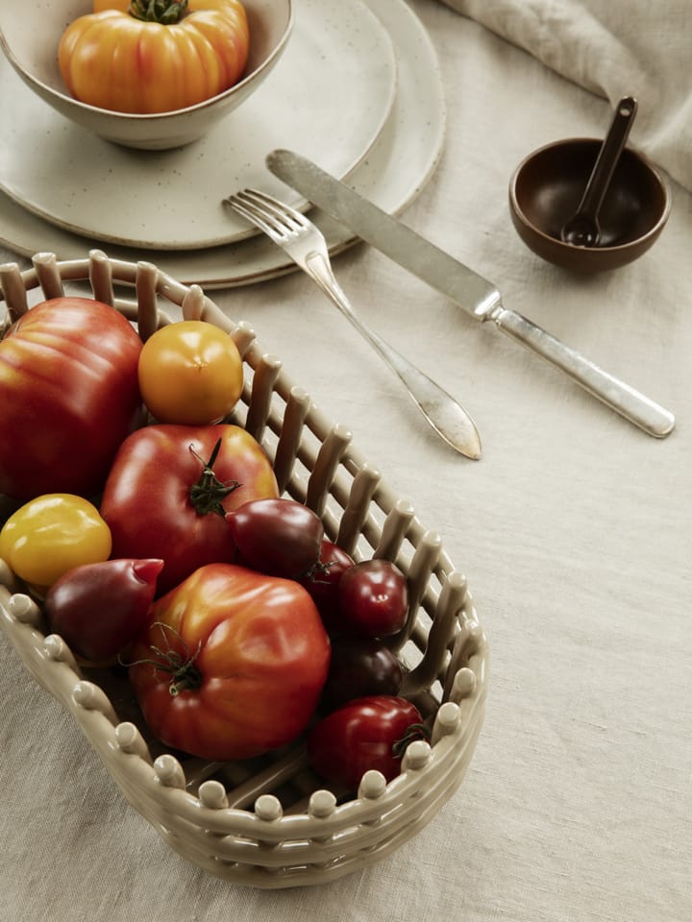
The silver butter knife appears at a camera distance of 77.4 cm.
Measured from the camera, the farther of the dark purple tomato at x=102, y=605 and the silver fork is the silver fork.
The distance separating the spoon bowl at x=563, y=197 and the silver fork at x=324, y=276 is roughly 14.2 cm.
A straight line from the dark wooden spoon at x=601, y=179 to the red heirloom tomato at x=230, y=664 would be 34.5 cm long.
The distance separating the dark purple tomato at x=102, y=605 and the silver butter knife at x=462, y=285 is roughly 28.1 cm.
